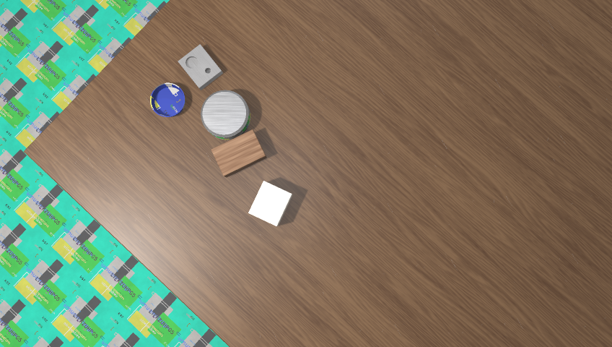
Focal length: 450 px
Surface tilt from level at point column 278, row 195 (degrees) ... 0
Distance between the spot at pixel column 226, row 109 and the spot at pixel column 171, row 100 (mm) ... 113
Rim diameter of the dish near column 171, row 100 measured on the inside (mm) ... 59
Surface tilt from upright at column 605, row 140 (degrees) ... 90
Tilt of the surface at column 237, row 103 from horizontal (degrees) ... 1
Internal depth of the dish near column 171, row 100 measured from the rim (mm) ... 13
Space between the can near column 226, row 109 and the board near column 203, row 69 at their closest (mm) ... 28
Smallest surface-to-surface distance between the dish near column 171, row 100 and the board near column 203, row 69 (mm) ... 26
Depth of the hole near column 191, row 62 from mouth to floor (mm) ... 5
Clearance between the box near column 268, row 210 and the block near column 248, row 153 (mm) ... 39
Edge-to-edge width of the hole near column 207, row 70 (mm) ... 11
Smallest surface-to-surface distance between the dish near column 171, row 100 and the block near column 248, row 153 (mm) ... 92
